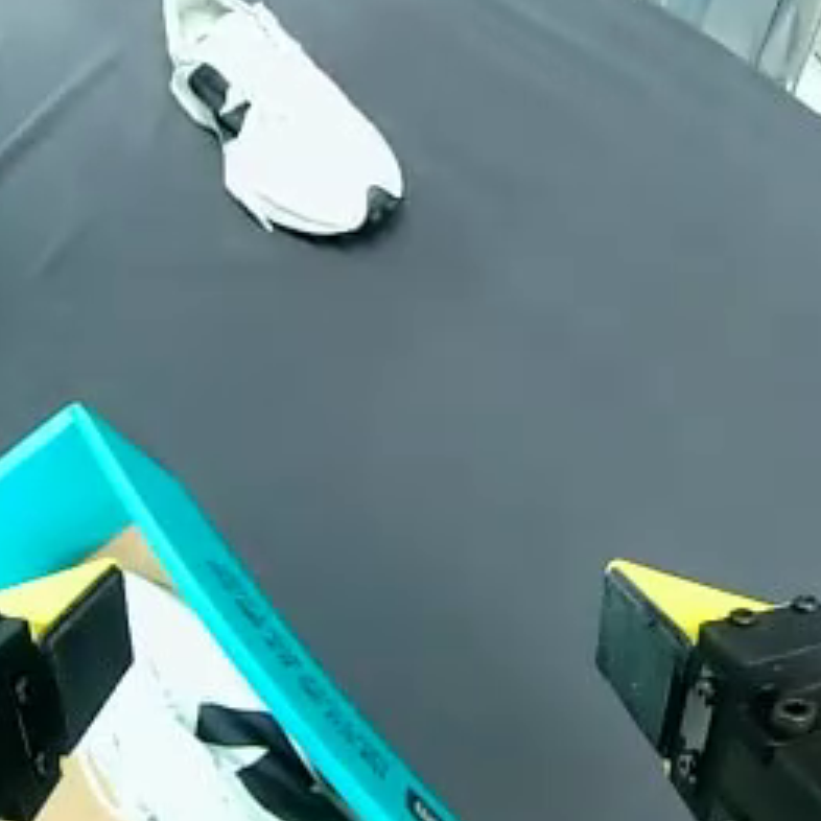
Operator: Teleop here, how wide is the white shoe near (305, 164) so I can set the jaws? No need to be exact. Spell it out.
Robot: four inches
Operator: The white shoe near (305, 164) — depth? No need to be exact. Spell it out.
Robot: eighteen inches
